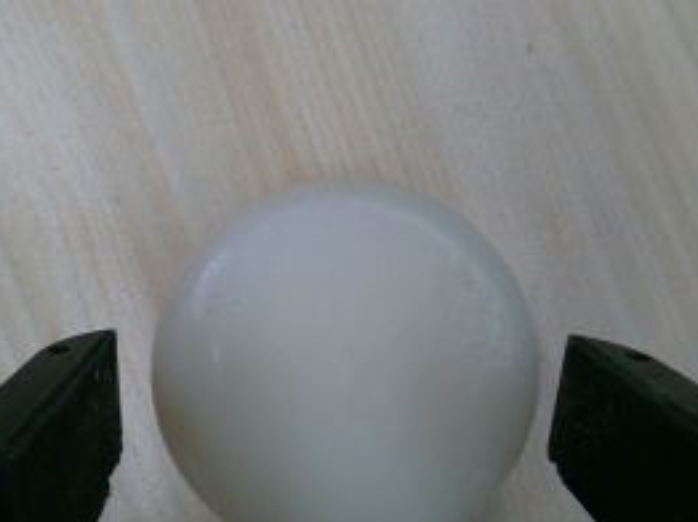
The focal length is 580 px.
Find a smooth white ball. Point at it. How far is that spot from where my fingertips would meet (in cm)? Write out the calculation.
Where the fingertips would meet: pixel (324, 353), depth: about 11.2 cm
Smooth white ball: pixel (345, 368), depth: about 9.2 cm
Ahead = object depth - fingertip depth = 9.2 - 11.2 = -2.0 cm
Right of the fingertips: about 0.2 cm
Down from the fingertips: about 0.1 cm
Straight-line distance = sqrt(ahead^2 + right^2 + down^2) = sqrt((-2.0)^2 + 0.2^2 + 0.1^2) = 2.0 cm
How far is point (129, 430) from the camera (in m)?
0.131
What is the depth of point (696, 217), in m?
0.125
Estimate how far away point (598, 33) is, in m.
0.122
